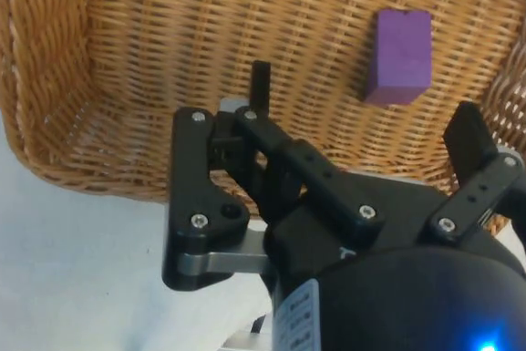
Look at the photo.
### What's the minimum gripper opening that fits around the purple block (centimetres)?
3.1cm

### Please compute the straight-line distance between the purple block at column 401, row 66 and the basket at column 111, row 37. I need it in centimetres.
15.9cm

### How much distance separates the camera from the basket (centimetres)?
30.5cm

